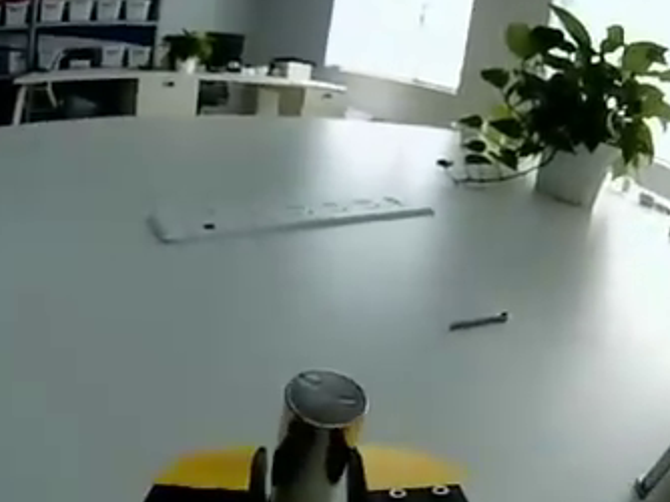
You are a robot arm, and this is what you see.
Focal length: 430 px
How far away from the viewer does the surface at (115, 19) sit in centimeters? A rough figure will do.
404 cm, roughly.
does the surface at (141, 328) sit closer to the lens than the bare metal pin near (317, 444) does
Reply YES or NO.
NO
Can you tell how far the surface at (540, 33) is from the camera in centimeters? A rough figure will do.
I'd say 62 cm.
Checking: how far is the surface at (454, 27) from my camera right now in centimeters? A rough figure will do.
291 cm.
